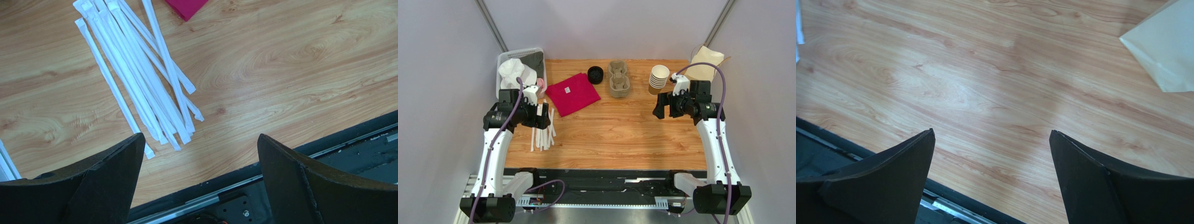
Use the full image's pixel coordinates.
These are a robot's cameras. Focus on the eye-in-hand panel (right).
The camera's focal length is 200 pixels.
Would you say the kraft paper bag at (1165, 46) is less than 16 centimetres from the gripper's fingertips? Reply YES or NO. NO
